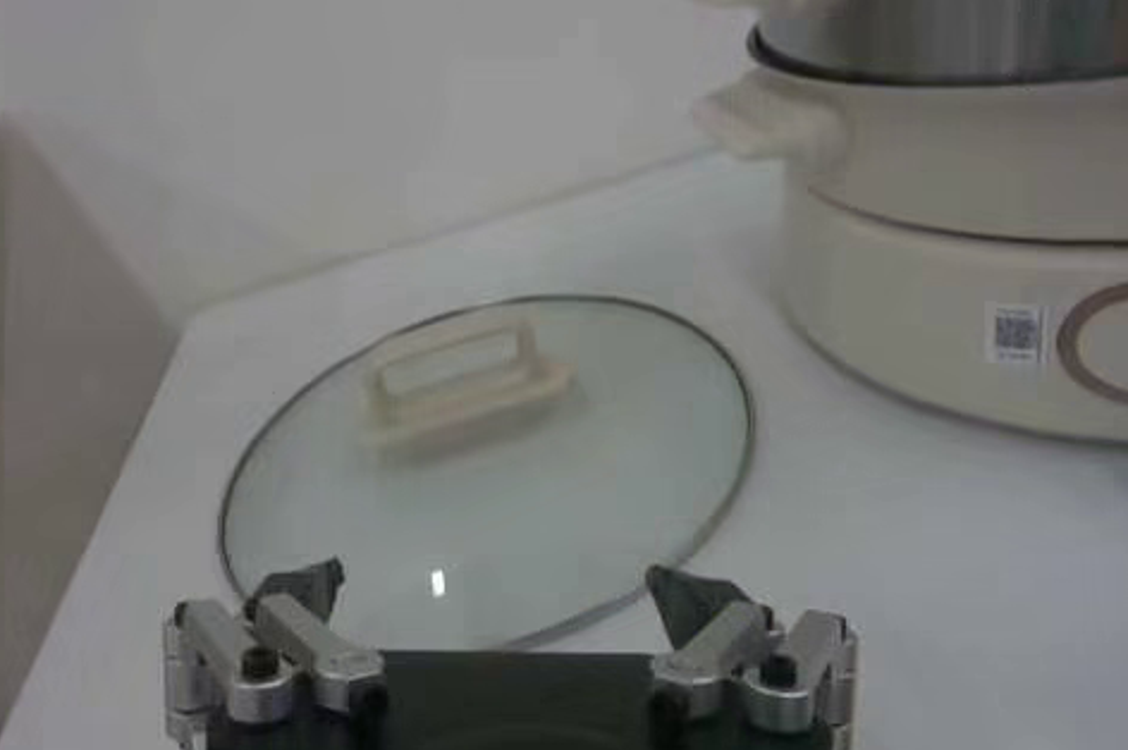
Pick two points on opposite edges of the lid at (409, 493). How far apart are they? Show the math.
True size ≈ 27.5 cm
Opposite edges: (220, 532), (752, 425)
Size in pixels = √((752 − 220)² + (532 − 425)²) = 543 px
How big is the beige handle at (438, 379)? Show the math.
True size ≈ 8.9 cm
Opposite edges: (369, 404), (536, 346)
Size in pixels = √((536 − 369)² + (404 − 346)²) = 177 px
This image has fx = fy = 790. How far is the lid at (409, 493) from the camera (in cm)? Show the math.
Depth = focal length × true size / size in pixels = 790 × 27.5 / 543 = 40.0 cm
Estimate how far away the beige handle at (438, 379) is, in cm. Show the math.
Depth = focal length × true size / size in pixels = 790 × 8.9 / 177 = 39.7 cm
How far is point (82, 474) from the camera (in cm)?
77.8
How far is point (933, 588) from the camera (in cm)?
27.8
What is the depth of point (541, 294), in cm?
52.4
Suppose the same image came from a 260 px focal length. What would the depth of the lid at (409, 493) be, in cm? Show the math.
Depth = focal length × true size / size in pixels = 260 × 27.5 / 543 = 13.2 cm
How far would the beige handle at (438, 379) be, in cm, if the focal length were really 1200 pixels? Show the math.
Depth = focal length × true size / size in pixels = 1200 × 8.9 / 177 = 60.3 cm
